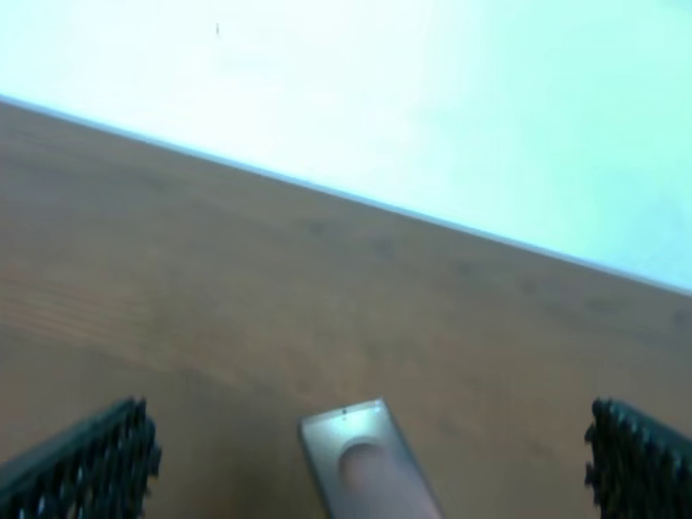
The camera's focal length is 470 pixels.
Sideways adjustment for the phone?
Left 0.006 m
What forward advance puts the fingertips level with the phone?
0.160 m
